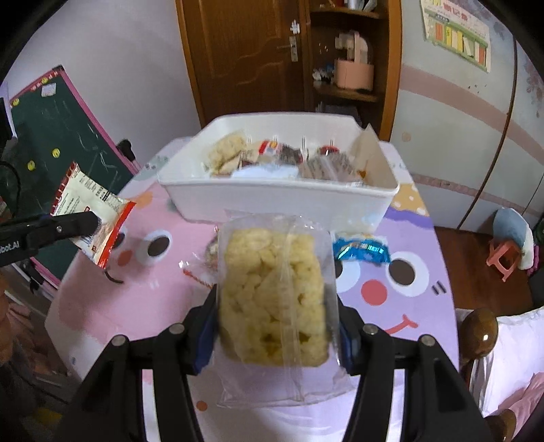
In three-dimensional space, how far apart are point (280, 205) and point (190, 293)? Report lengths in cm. As the crow flies, point (280, 205) to point (190, 293) is 15.3cm.
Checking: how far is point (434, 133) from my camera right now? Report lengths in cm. The depth of point (434, 133) is 66.4cm.
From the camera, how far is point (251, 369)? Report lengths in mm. The range from the camera to point (251, 369) is 78mm.
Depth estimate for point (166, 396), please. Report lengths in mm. From where the picture was taken, point (166, 396) is about 40mm away.
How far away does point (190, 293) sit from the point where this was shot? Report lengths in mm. In camera coordinates, point (190, 293) has a depth of 233mm.
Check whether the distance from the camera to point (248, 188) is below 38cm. Yes.
